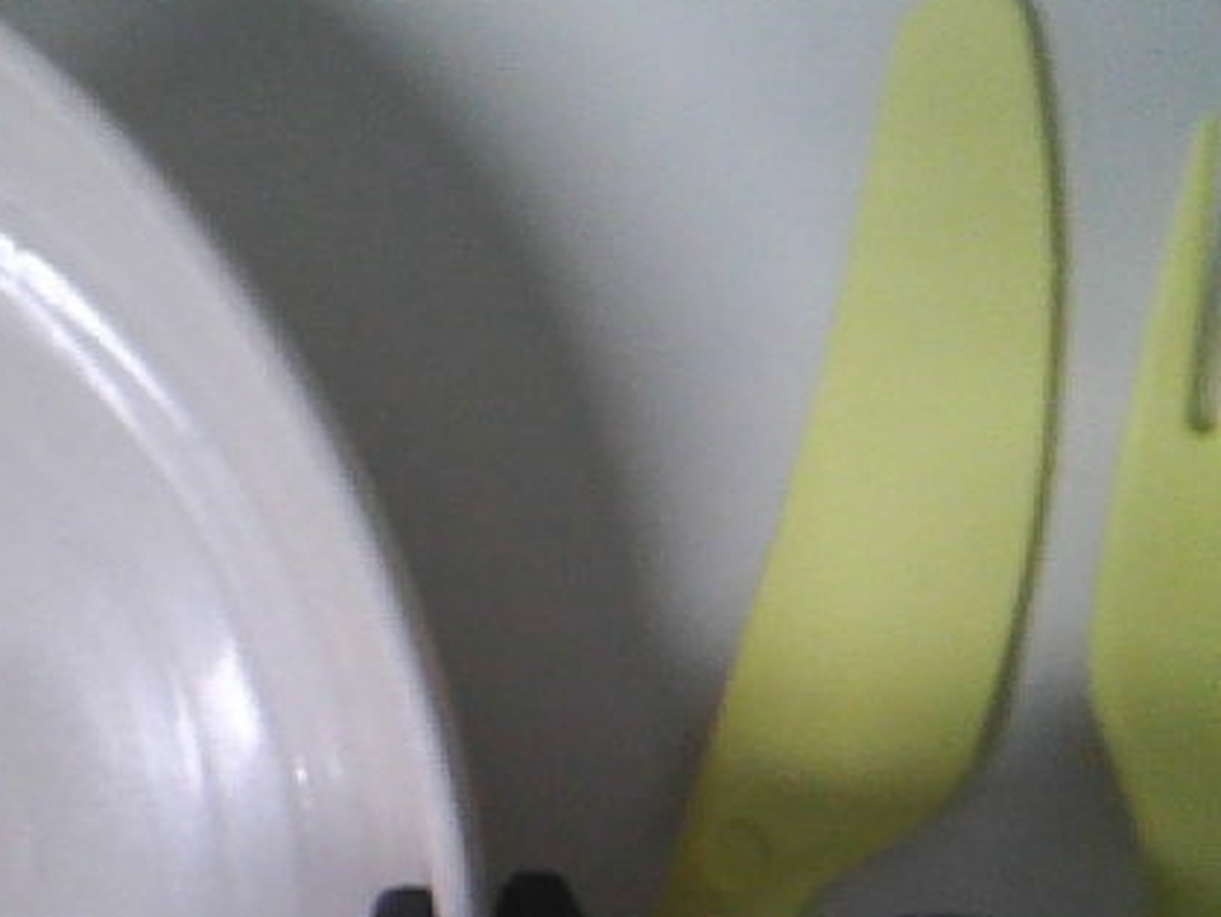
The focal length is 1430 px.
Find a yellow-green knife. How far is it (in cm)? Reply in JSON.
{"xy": [860, 708], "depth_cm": 12.4}
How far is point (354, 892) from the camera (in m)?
0.132
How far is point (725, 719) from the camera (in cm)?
12.9
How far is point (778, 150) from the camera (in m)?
0.135
